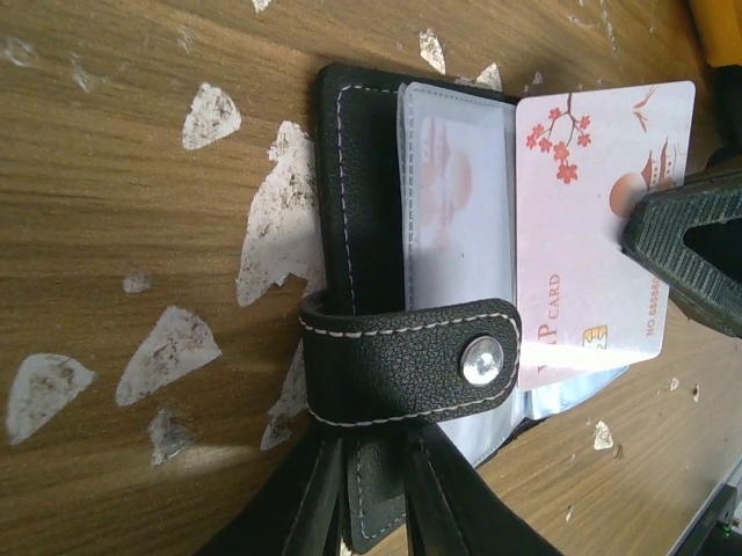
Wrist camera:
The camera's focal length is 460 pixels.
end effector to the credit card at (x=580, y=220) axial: 2 in
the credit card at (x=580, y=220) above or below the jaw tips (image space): above
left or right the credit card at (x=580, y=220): right
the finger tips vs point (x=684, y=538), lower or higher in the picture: higher
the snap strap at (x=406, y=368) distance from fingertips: 1 in
